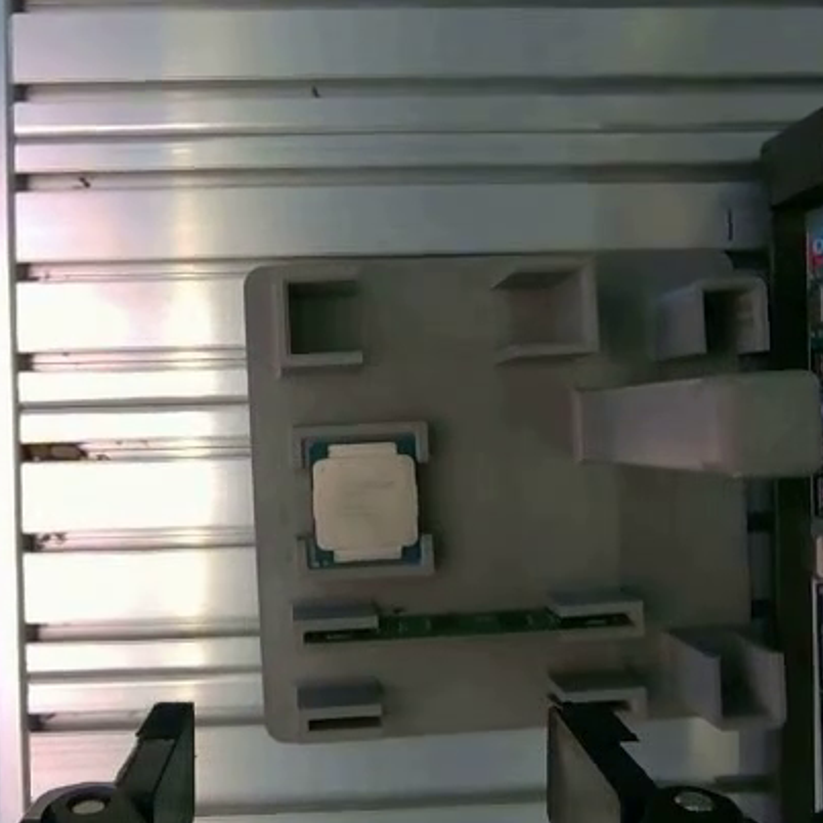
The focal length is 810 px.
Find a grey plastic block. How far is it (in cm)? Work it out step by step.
Pixel: (746, 424)
Opposite edges: (699, 379), (699, 469)
Size in pixels = 469 − 379 = 90 px
Real size ≈ 2.6 cm
Depth = focal length × real size ÷ size in pixels = 810 × 2.6 ÷ 90 = 23.4 cm
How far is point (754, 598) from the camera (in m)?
0.359
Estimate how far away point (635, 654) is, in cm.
35.4
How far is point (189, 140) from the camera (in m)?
0.357
